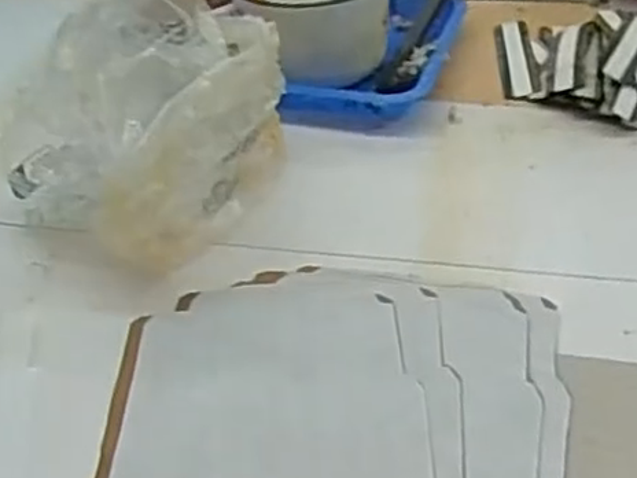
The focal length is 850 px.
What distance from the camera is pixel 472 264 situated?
577mm

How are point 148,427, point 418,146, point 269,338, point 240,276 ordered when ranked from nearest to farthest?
1. point 148,427
2. point 269,338
3. point 240,276
4. point 418,146

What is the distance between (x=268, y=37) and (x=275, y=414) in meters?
0.25

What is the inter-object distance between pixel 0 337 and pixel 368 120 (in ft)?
1.12

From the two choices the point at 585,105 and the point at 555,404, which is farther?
the point at 585,105

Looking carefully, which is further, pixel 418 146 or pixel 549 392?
pixel 418 146

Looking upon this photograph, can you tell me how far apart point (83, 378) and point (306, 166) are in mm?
250

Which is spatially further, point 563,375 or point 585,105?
point 585,105

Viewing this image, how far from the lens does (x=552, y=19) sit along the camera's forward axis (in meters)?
0.85

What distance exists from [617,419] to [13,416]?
0.34 meters

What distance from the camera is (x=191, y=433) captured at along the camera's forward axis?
0.46m

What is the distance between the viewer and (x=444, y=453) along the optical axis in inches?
17.56

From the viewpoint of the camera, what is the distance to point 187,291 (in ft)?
1.85

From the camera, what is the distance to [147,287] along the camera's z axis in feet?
1.86

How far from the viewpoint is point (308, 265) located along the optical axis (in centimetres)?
57.9

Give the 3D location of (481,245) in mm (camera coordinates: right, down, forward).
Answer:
(111, 5, 591)

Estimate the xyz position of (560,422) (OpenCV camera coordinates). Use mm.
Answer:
(133, 101, 471)

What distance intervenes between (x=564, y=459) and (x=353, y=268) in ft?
0.62

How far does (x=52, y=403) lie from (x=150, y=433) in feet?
0.23

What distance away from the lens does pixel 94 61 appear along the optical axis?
21.59 inches

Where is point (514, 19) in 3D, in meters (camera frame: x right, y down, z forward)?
(0.182, -0.204, 0.818)

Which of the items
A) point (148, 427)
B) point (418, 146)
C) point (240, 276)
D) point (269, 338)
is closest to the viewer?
point (148, 427)

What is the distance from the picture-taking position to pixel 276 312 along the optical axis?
1.762 feet
